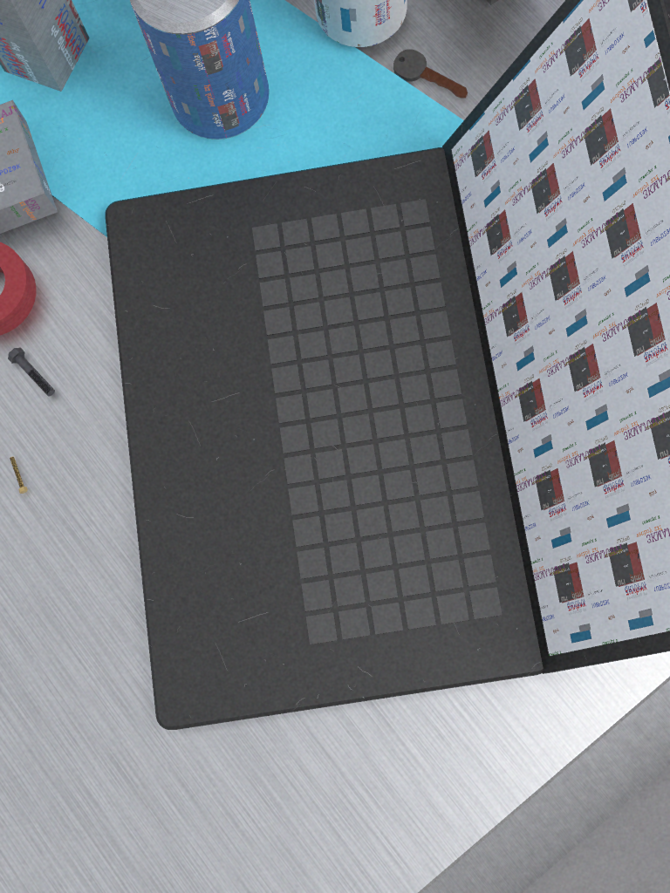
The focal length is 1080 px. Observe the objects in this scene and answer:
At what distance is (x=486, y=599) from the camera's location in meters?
0.62

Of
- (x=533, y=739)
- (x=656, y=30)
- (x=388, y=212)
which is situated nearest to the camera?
(x=656, y=30)

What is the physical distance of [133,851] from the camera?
609 millimetres

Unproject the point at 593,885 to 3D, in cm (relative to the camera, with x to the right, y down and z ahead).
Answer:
(24.3, 41.2, 101.1)

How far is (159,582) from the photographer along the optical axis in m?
0.63

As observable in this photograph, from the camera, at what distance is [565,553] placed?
0.58 m

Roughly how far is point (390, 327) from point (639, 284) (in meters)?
0.18

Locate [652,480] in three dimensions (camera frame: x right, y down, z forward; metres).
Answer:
(0.151, 0.016, 0.512)

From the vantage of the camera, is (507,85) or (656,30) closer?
(656,30)

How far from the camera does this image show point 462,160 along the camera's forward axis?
0.67 meters

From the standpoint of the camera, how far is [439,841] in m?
0.60

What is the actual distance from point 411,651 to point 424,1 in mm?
435

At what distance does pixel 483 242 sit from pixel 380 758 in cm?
30.8

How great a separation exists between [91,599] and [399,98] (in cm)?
37.9

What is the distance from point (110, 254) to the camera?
2.249 feet

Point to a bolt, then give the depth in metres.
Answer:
(18, 477), 0.663 metres

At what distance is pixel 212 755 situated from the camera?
619mm

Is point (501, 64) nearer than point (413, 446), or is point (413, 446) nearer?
point (413, 446)
